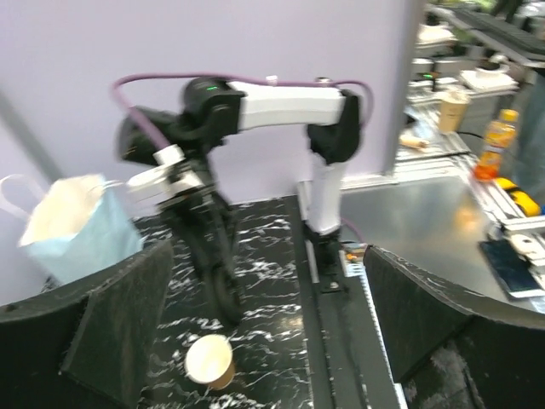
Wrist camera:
**What distance separates the paper cup at (209, 360) from the camera, in m? Leave out the unit.**
0.629

**I'd like to know the distance between the paper cup at (209, 360) and the spot at pixel (75, 68). Answer in m. Leave out the unit.**
0.741

**Need depth of the spot at pixel (94, 247) from the camera. Answer in m. Leave out the unit.**
0.708

